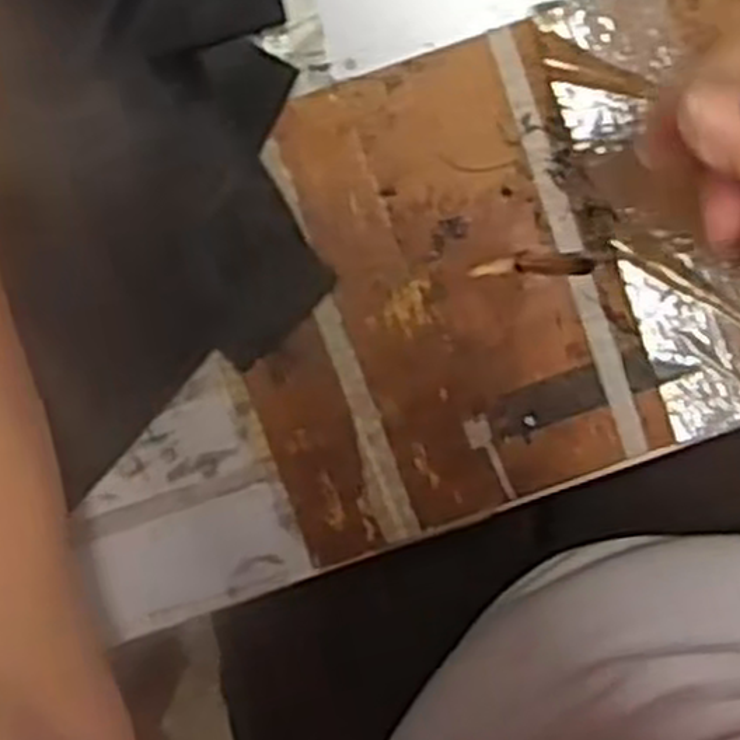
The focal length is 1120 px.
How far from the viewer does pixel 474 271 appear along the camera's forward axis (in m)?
0.435

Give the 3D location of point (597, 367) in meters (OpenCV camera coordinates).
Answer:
(0.091, -0.001, 0.437)

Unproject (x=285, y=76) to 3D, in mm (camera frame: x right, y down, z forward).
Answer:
(-32, -112, 427)

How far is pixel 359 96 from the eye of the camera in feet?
1.405

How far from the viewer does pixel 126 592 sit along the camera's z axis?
0.469 m

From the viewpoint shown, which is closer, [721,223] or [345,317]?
[721,223]

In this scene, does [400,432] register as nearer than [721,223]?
No

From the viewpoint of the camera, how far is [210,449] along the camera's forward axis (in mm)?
460

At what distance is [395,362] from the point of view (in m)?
0.442

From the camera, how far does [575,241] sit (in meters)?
0.430

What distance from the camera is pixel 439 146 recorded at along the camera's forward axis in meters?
0.430

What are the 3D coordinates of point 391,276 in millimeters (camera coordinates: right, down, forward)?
(9, -37, 437)

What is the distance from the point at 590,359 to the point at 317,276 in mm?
112

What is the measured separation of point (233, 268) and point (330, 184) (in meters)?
0.049

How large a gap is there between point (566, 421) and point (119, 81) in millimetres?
212

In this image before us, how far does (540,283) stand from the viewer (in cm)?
43.4

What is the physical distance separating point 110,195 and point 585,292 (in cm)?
18.2

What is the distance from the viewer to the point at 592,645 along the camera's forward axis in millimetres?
426

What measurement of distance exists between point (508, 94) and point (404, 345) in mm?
106

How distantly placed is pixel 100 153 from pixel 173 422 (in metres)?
0.110
